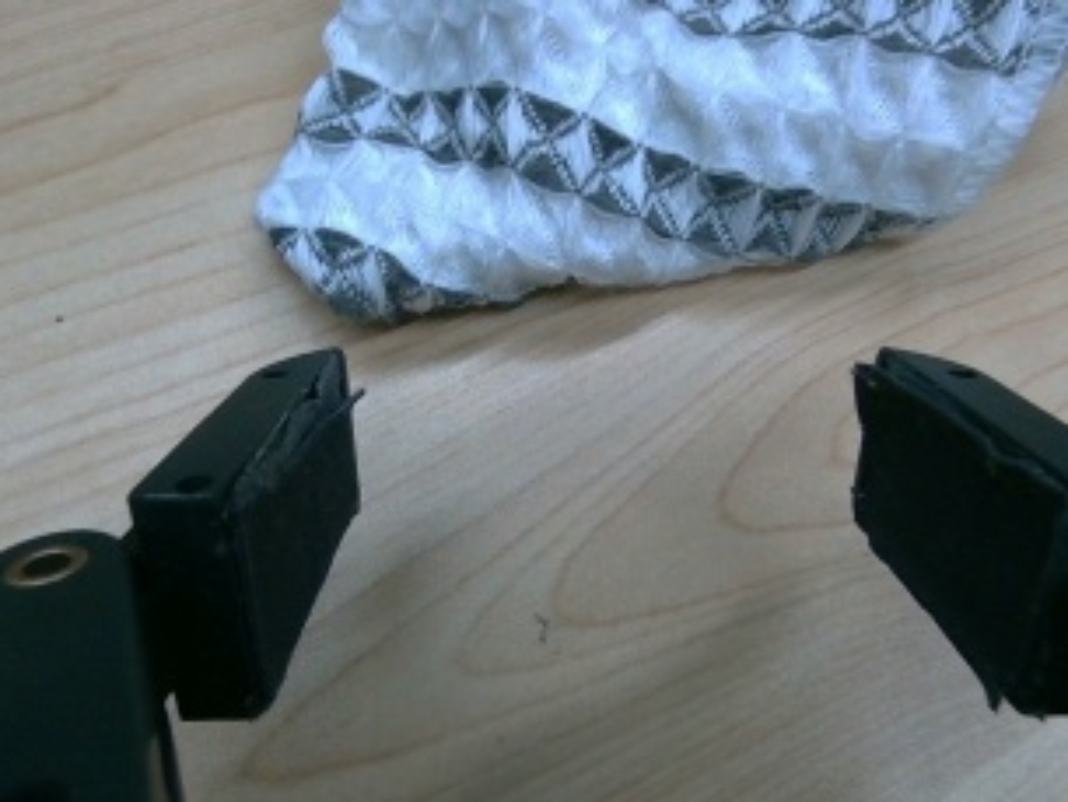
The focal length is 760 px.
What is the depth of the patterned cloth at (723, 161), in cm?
12.5
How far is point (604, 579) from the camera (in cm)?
11.1
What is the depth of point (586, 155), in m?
0.118
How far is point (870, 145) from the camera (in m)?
0.118
